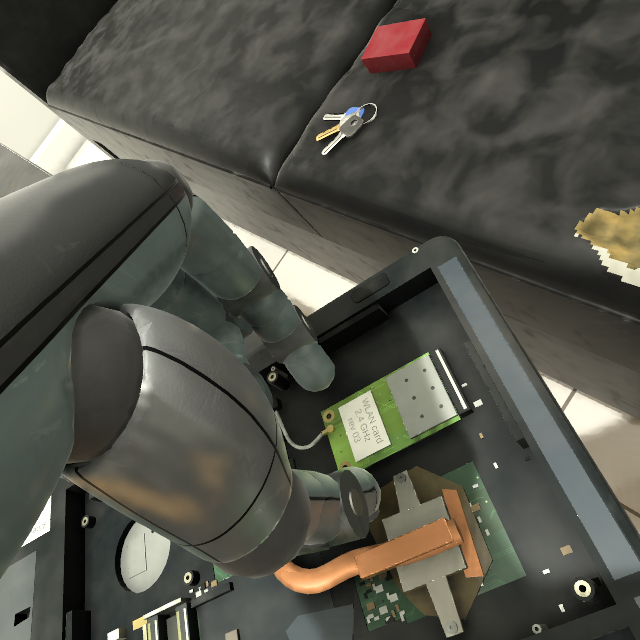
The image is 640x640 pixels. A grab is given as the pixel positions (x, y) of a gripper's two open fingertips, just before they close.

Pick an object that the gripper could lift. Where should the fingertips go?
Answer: [[370, 85], [408, 19]]

